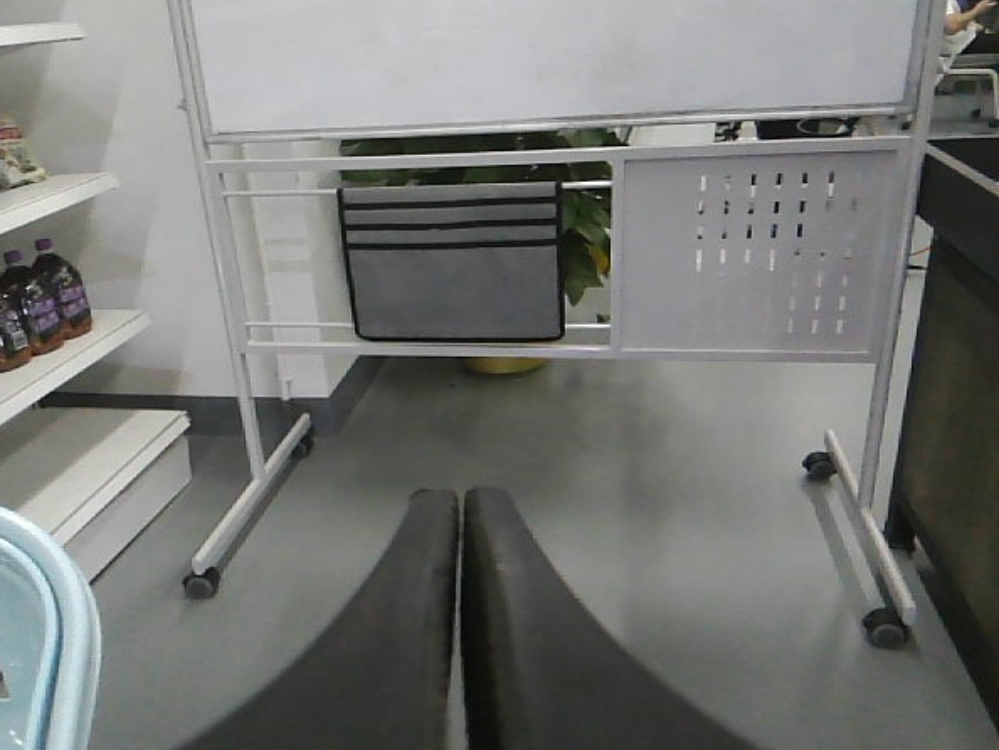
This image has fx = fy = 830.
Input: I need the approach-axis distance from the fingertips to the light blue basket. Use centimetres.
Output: about 12.5 cm
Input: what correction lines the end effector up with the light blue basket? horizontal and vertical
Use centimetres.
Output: 14.5 cm to the left; 11.1 cm down
